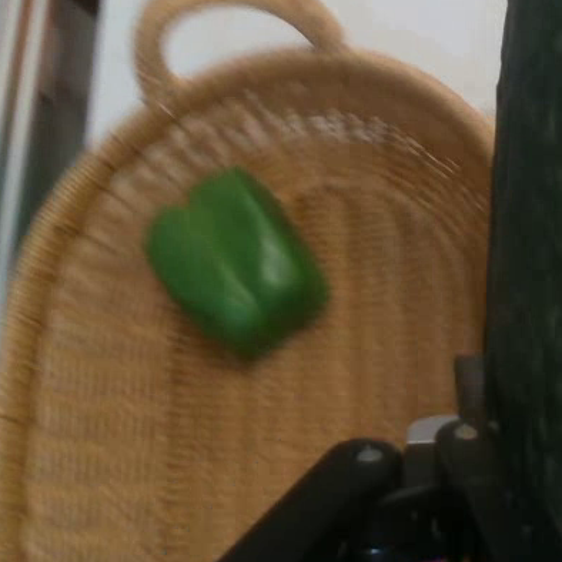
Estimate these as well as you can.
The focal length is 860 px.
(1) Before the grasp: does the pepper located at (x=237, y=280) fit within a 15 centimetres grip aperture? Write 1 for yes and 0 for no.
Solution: 1
